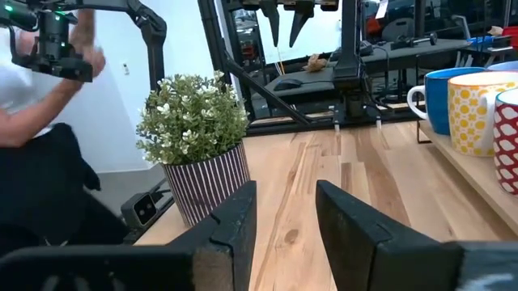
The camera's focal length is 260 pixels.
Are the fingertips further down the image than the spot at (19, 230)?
No.

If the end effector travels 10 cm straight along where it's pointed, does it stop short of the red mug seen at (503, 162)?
Yes.

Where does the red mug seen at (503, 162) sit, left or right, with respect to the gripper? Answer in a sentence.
It's right for the red mug seen at (503, 162).

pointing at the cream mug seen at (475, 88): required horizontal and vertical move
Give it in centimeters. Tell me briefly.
26.1 cm to the right and 0.8 cm up, roughly.

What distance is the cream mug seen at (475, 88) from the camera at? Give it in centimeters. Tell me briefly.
Roughly 33.5 cm.

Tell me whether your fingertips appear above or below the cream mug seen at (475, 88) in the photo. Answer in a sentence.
In the photo, the fingertips are below the cream mug seen at (475, 88).

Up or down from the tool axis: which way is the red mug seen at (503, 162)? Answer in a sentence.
To aim directly at the red mug seen at (503, 162), the end effector must shift, in its own frame, down.

